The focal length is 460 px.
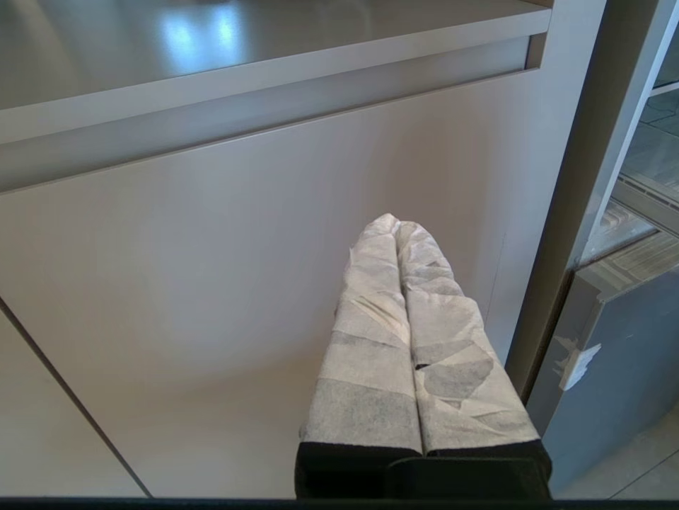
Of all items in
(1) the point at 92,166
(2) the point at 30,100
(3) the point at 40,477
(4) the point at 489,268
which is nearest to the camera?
(2) the point at 30,100

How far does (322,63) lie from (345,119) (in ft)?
0.17

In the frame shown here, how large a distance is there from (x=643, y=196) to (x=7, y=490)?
727mm

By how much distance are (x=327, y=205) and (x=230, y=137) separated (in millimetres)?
99

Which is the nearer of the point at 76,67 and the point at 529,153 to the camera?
the point at 76,67

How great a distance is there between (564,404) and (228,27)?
716 mm

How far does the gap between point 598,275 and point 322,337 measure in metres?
0.39

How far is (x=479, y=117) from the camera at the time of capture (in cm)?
40.6

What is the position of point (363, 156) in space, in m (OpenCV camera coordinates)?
(0.019, -0.079, 0.370)

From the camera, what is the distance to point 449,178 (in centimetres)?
43.1

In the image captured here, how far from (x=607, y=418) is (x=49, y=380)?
996mm

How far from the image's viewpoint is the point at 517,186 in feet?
1.61

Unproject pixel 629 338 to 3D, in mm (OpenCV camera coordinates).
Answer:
(440, 126, 677)

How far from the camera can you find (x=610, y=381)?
2.526ft

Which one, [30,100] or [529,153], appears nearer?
[30,100]

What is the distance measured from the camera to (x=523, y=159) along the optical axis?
0.47m

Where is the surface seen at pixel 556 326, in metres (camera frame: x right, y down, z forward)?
(0.321, 0.105, 0.665)

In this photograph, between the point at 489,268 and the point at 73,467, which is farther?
the point at 489,268

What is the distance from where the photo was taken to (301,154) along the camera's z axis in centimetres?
34.4

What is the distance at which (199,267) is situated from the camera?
357mm

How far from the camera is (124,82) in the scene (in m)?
0.26

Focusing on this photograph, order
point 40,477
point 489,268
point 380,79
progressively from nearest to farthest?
point 380,79, point 40,477, point 489,268

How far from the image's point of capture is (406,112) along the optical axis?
366 mm
